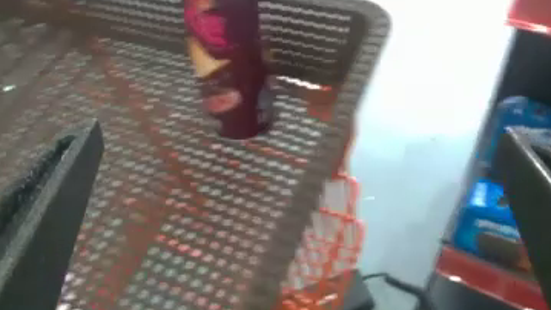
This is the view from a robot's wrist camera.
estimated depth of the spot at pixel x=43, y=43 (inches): 21.2
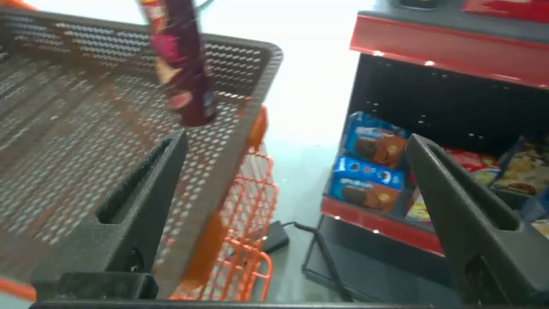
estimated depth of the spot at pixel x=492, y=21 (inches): 12.3
